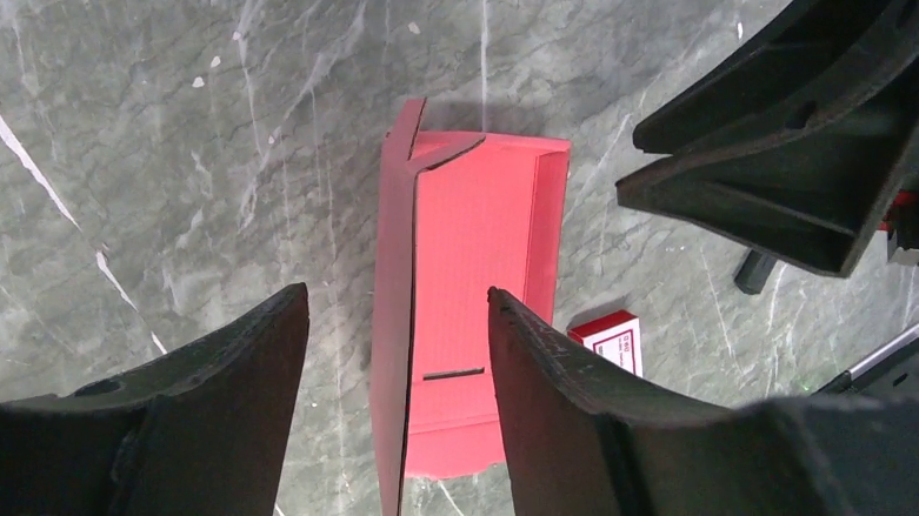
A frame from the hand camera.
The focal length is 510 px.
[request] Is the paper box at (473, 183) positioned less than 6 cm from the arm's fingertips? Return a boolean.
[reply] False
